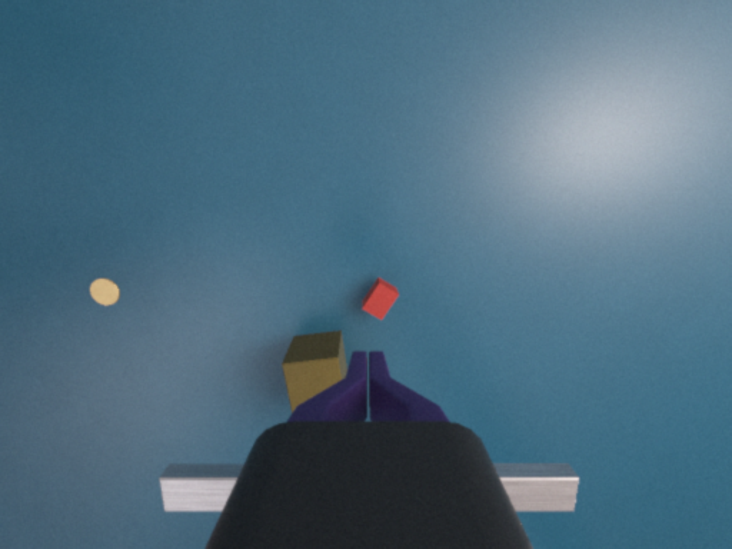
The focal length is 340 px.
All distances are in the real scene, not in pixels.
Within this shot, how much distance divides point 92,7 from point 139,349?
26.0 centimetres

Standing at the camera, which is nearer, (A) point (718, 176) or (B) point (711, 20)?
(B) point (711, 20)

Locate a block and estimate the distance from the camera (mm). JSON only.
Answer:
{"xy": [379, 298], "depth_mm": 275}

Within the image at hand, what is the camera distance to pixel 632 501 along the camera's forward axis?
1.174 ft

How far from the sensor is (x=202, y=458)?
1.094 ft

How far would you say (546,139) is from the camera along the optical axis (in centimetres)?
26.3

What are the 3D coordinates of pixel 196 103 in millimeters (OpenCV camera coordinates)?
(-126, -127, 252)

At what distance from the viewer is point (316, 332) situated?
0.301 m

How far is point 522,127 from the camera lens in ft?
0.855

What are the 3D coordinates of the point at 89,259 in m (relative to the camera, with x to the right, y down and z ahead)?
(-0.228, -0.012, 0.281)

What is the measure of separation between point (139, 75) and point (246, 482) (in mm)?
292

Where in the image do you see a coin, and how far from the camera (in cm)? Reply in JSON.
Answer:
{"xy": [105, 290], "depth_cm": 28.6}

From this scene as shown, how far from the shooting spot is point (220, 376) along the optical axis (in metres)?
0.311

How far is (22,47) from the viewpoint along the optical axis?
0.241m

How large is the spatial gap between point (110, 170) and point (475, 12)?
0.969 feet

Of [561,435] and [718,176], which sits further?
[561,435]

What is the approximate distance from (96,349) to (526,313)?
383 millimetres

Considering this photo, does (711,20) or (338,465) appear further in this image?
(711,20)

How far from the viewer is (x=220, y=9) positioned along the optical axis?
0.237 m
